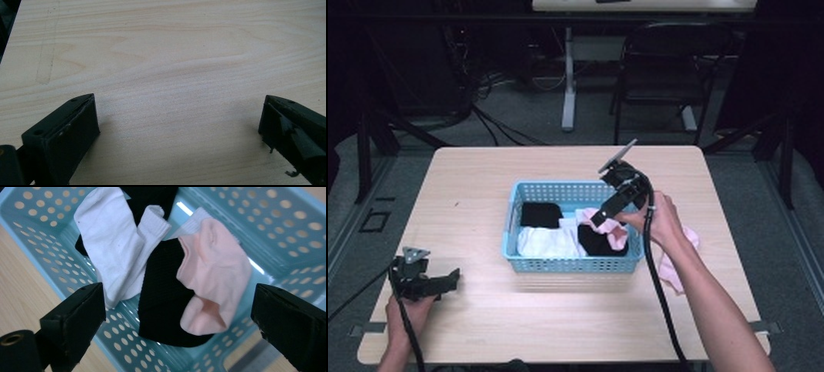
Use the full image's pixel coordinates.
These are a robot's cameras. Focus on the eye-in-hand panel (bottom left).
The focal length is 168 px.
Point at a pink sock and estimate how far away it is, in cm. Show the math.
Pixel: (214, 276)
Opposite edges: (209, 217), (218, 332)
Span in the image = sqrt((218 - 209)**2 + (332 - 217)**2) = 115 px
Physical span ~ 13.4 cm
Distance = focal length * physical span / span in the image = 168 * 13.4 / 115 = 19.6 cm
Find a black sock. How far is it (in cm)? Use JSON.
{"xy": [161, 291], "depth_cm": 19.5}
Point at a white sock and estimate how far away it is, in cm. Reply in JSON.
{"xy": [115, 240], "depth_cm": 21.1}
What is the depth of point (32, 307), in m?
0.258
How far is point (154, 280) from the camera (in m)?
0.198
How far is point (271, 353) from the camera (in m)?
0.124
